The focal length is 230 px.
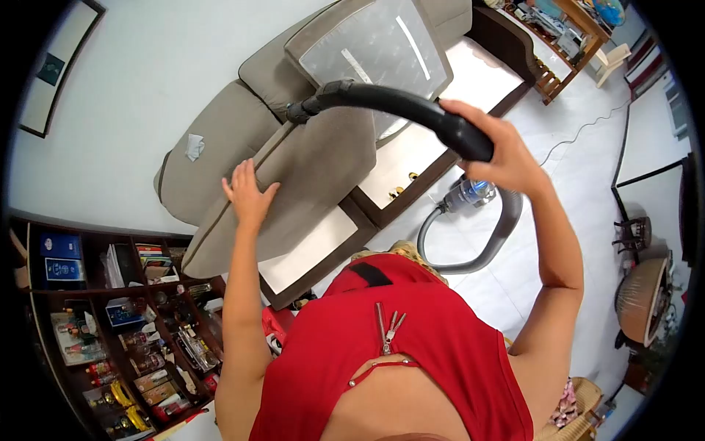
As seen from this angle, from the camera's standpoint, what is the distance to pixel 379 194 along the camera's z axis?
1221mm

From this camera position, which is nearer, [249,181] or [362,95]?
[362,95]

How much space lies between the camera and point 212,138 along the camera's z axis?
2.913ft

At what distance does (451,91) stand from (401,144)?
20.22 inches

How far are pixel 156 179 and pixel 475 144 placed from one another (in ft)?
4.577

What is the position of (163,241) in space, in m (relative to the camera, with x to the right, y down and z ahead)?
(-1.419, 0.243, 1.230)

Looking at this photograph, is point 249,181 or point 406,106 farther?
point 249,181

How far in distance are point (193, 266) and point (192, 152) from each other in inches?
24.80

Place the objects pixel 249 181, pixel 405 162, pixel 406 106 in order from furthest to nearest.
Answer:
pixel 405 162
pixel 249 181
pixel 406 106

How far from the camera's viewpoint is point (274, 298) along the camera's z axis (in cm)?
122.7

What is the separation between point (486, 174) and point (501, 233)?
0.277 m

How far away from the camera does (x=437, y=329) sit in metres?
0.239

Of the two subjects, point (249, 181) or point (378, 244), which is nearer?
point (249, 181)

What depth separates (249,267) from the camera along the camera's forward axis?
0.418 meters

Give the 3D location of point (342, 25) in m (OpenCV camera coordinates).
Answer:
(-0.045, -0.758, 0.710)

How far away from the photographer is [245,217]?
0.448 meters

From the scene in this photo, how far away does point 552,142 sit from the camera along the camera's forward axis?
1.299 meters

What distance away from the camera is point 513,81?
1.124 meters

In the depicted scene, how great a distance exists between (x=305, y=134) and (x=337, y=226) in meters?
0.766

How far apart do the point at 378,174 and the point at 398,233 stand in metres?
0.373

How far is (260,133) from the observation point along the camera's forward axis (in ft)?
3.035

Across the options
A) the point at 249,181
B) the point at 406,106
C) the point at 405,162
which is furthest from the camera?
the point at 405,162

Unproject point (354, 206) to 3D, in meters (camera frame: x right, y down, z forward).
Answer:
(0.005, -0.010, 1.258)
